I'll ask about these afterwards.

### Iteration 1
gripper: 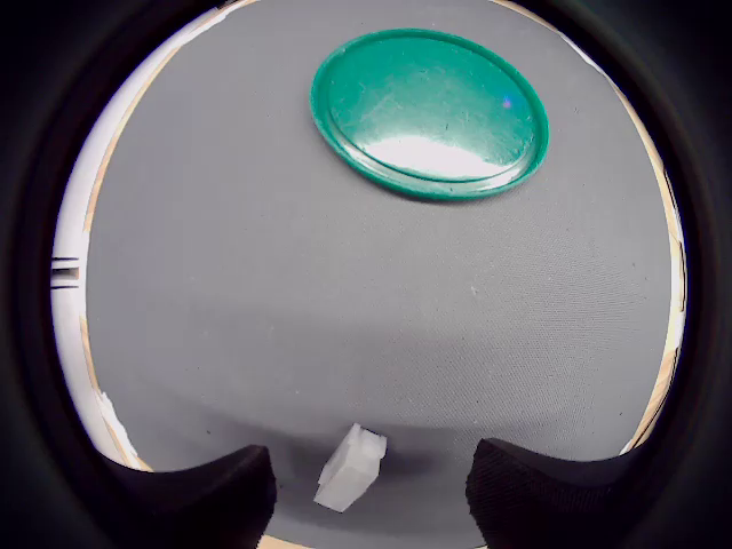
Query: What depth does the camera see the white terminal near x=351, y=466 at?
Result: 7.2 cm.
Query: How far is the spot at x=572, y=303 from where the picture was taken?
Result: 8.7 cm.

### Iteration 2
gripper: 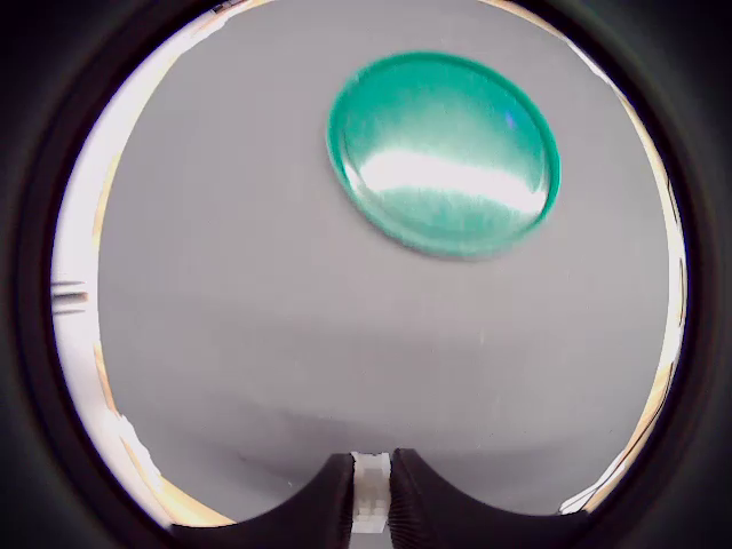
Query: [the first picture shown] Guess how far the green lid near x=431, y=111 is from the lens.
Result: 8.9 cm.
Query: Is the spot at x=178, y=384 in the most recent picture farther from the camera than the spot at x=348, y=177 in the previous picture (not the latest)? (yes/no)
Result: Yes.
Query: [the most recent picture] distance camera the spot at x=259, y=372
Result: 10.9 cm.
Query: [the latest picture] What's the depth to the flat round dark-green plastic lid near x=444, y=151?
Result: 9.7 cm.
